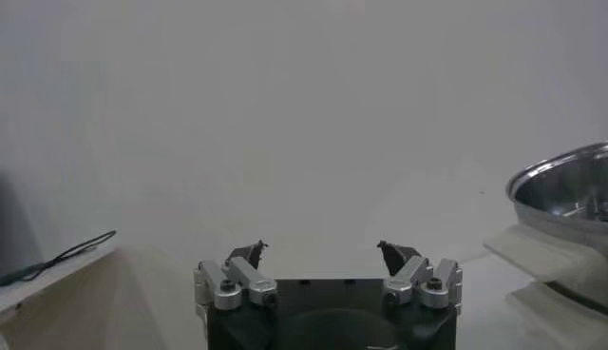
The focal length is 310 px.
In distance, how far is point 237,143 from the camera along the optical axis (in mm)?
607

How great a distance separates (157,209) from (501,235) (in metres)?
0.592

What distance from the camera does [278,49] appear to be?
1.908 feet

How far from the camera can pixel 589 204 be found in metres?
0.353

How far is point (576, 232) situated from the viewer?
228 mm

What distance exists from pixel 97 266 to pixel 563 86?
99.5 cm

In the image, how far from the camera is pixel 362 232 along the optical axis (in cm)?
63.0

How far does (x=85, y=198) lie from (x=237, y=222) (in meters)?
0.317

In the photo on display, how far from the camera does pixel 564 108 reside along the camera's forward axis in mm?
584

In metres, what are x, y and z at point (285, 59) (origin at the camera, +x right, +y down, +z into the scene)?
(-0.038, -0.218, 0.583)

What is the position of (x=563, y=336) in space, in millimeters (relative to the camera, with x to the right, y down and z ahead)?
(195, 121, 234)

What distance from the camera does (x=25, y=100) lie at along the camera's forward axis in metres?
0.604

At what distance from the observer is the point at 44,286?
0.506 m

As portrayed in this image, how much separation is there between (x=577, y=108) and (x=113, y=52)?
88.3cm

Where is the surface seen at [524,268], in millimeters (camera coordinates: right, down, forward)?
(169, 71, 238)

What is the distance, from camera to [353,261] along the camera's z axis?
639 millimetres

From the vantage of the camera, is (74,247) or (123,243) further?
(123,243)

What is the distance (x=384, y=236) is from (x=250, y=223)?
0.891 feet

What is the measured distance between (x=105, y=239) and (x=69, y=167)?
6.30 inches

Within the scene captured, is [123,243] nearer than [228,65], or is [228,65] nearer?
[228,65]

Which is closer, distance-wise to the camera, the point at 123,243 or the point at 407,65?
the point at 407,65
